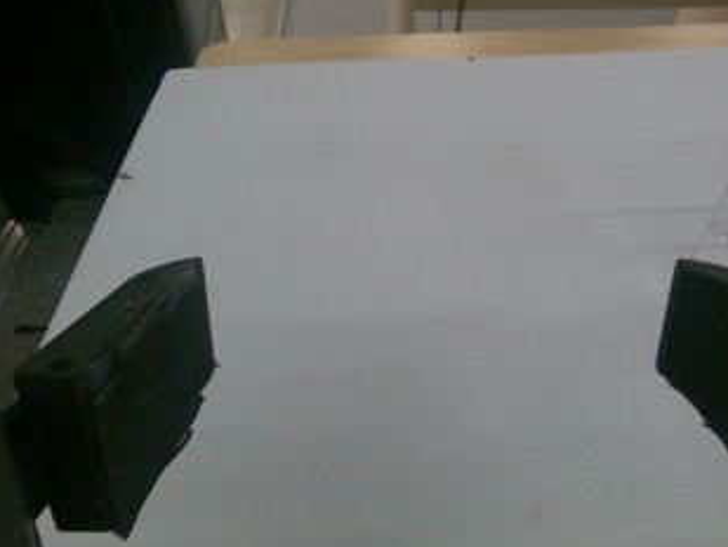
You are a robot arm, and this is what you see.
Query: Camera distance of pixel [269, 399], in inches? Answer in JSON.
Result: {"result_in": 6}
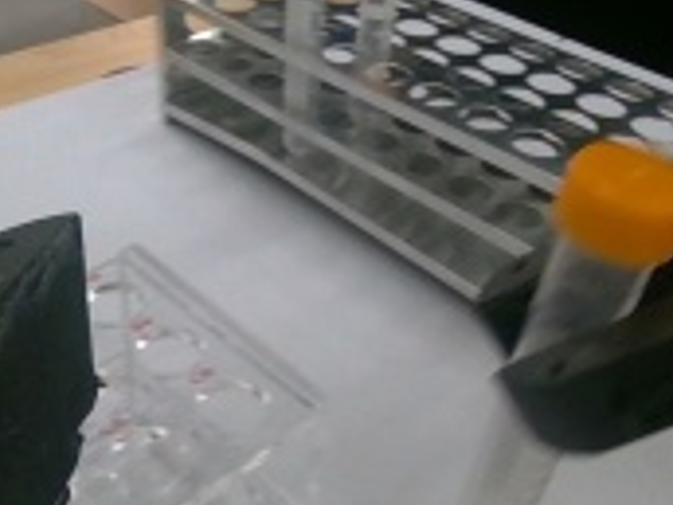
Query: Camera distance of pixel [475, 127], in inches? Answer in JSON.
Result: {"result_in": 12}
